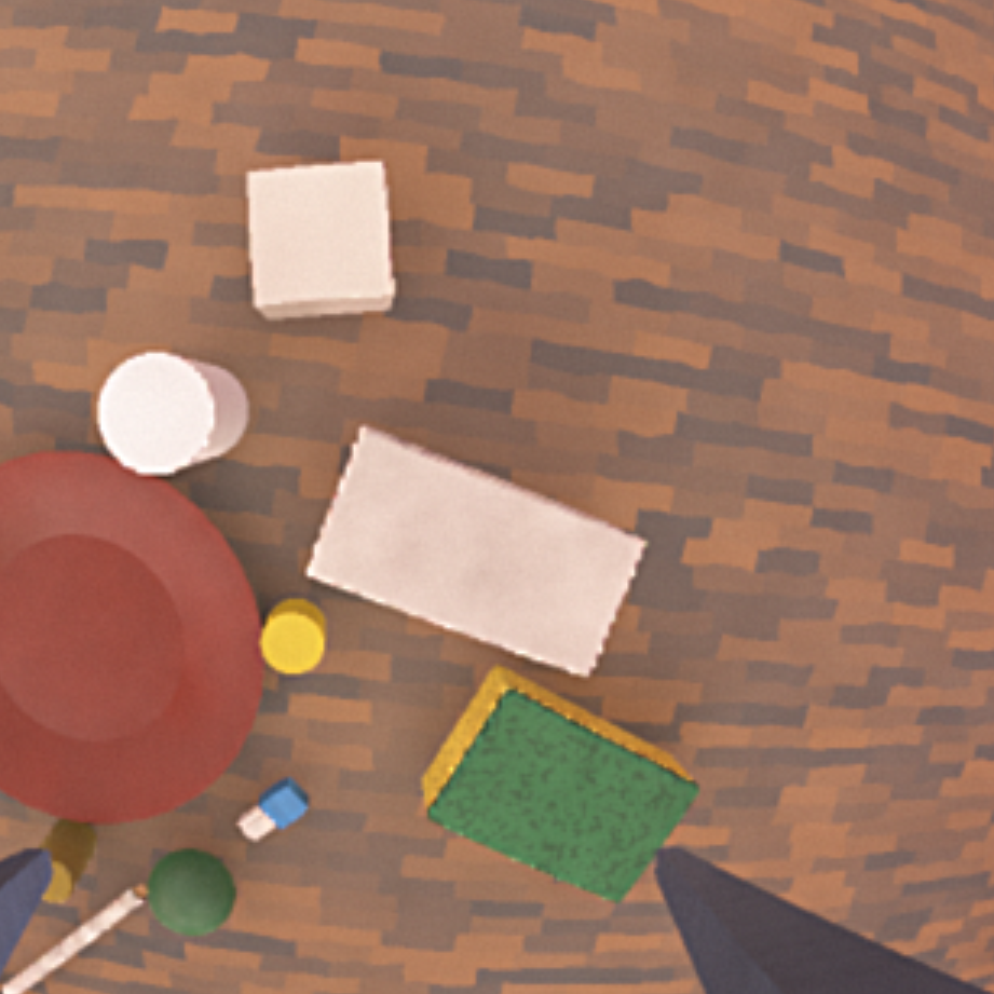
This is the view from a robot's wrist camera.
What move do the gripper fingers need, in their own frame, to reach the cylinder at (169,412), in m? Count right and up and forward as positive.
(-0.069, 0.072, 0.163)
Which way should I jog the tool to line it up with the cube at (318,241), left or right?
left
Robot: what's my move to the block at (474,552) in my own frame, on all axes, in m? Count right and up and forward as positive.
(0.035, 0.023, 0.182)
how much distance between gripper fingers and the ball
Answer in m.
0.273
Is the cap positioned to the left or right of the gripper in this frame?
left
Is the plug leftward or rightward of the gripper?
left
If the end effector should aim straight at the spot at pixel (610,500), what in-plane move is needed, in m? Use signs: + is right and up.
(0.104, 0.034)
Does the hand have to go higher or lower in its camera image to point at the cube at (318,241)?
up
